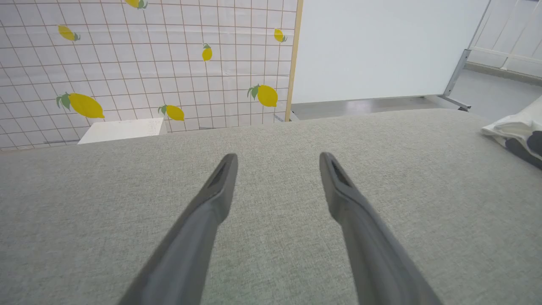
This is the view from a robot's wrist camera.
> What's the camera depth reading for the board located at column 381, row 46 (cm)? Use a full sentence.
The z-distance from the camera to the board located at column 381, row 46 is 95.9 cm.
> What's the depth to the wall panel located at column 127, row 63 (cm)? Use a full sentence.
The camera sees the wall panel located at column 127, row 63 at a depth of 58.3 cm.
